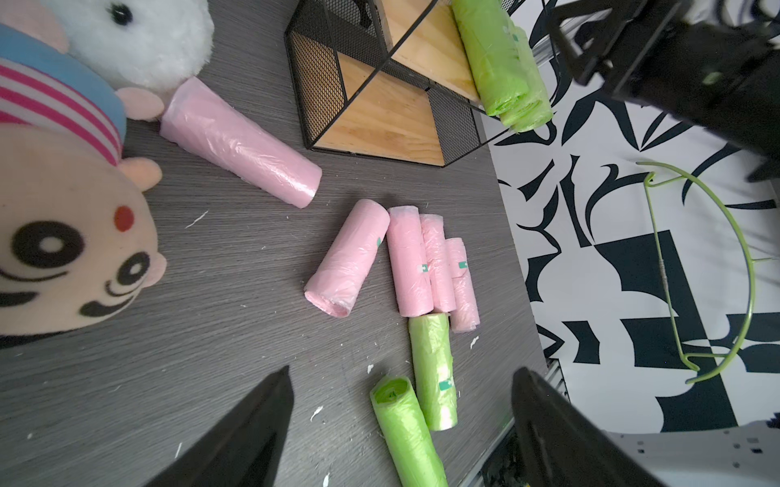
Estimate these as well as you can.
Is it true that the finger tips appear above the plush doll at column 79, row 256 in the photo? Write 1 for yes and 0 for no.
0
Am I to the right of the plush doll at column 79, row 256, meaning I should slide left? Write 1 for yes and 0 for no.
1
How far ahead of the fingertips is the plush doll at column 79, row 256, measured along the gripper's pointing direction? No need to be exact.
6 centimetres
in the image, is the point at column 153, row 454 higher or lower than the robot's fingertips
lower
